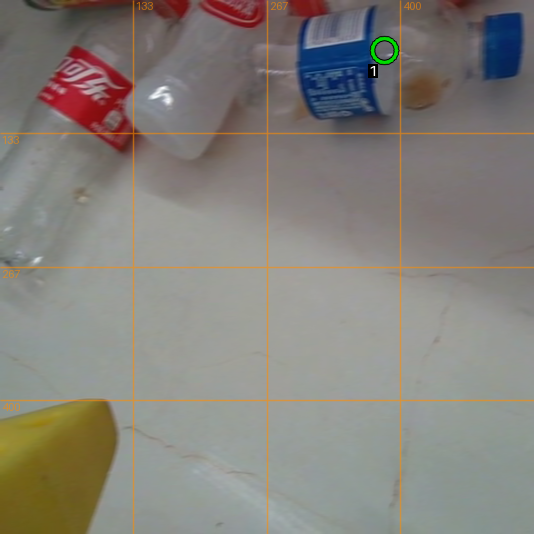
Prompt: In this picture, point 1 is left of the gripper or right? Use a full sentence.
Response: From the hand's current position, point 1 is to the right.

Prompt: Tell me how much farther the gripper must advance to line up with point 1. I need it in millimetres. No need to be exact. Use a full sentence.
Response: Moving straight along its axis, the tool tip reaches the level of point 1 after 177 millimetres.

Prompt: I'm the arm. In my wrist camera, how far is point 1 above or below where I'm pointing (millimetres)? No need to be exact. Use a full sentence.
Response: Measured in the wrist cam image, point 1's vertical distance from the end effector's aim line is 71 millimetres up.

